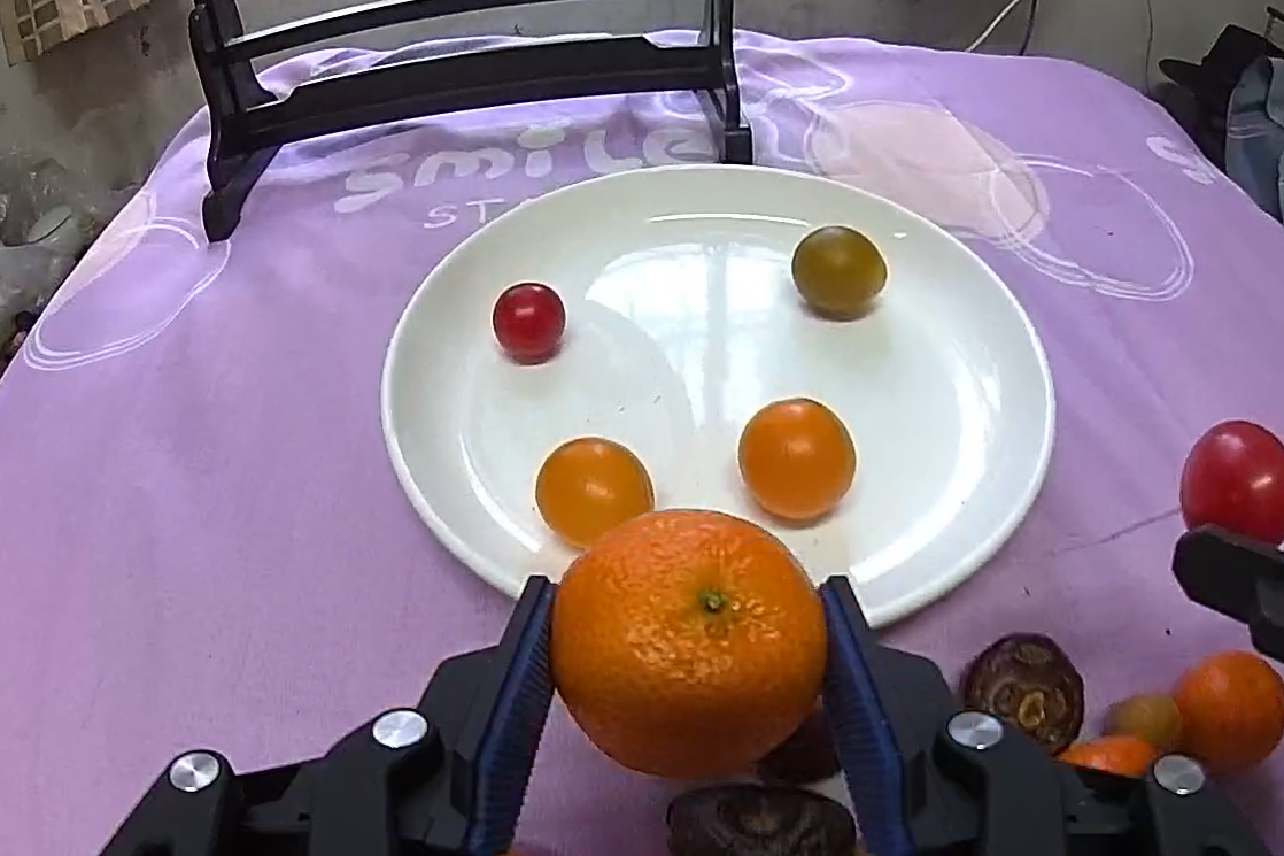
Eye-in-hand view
**If you extend the line from the orange at (691, 642) through the small red tomato at (1240, 477) beyond the small red tomato at (1240, 477), does it keep heading left or right horizontally?**
right

**After rotating the picture half a turn, is the small red tomato at (1240, 477) on the left or right of the orange at (691, 642)?**
left

